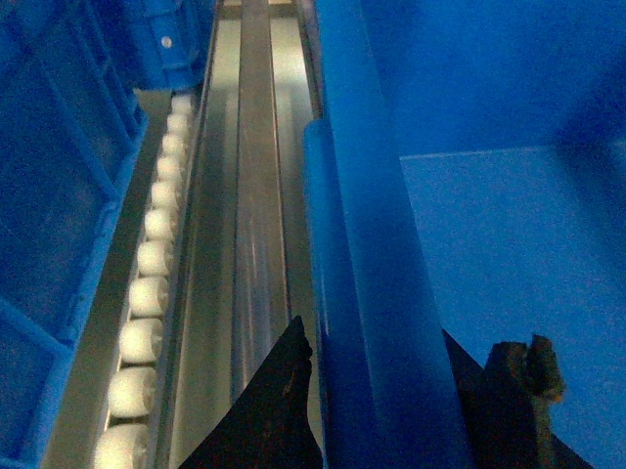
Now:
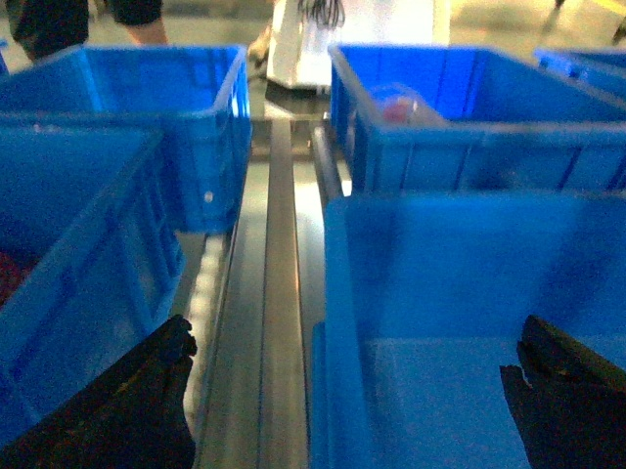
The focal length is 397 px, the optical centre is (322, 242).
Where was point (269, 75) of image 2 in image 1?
out of view
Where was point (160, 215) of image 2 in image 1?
[104, 58]
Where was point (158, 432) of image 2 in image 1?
on the gripper
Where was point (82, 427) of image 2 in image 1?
on the gripper
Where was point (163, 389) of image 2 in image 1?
on the gripper
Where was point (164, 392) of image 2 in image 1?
on the gripper
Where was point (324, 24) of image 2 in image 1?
out of view
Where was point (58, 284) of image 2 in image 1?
out of view
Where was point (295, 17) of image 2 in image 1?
out of view
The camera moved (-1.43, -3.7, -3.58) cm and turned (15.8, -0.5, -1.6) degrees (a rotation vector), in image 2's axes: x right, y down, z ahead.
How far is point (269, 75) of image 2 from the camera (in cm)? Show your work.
In image 1: out of view, so can't triangulate
Depth by eye ~ 117.4 cm
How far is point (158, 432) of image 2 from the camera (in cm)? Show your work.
In image 1: it moves with the camera, so can't triangulate
Depth by eye ~ 8.0 cm
